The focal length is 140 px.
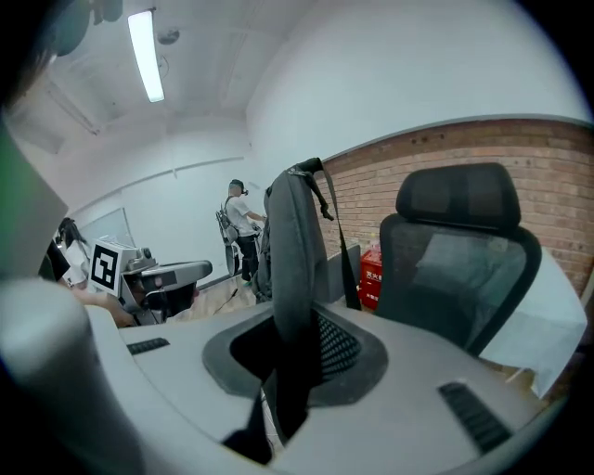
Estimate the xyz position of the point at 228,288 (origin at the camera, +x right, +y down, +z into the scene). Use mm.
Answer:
(-1124, 889, 2096)

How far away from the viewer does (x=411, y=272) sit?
395 mm

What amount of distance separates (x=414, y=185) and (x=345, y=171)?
92.5cm

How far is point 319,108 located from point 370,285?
1.584 metres

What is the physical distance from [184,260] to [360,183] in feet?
8.982

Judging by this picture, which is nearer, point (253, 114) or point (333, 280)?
point (333, 280)

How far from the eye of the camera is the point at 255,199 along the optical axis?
251.1 centimetres

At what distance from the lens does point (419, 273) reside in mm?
370

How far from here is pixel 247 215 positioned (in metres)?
1.732

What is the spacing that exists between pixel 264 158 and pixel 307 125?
1.079 m

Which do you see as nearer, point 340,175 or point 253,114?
point 340,175

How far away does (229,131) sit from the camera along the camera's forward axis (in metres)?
2.077

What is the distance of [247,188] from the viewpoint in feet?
7.898

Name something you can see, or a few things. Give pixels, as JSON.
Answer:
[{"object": "wide grey-black shoulder strap", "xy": [291, 250]}, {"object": "chair", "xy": [454, 250]}]

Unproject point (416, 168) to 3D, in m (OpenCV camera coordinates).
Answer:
(0.770, -0.426, 0.697)

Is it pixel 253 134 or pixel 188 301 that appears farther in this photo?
pixel 253 134

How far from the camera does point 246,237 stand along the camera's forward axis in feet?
5.981

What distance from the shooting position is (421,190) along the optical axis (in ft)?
1.051
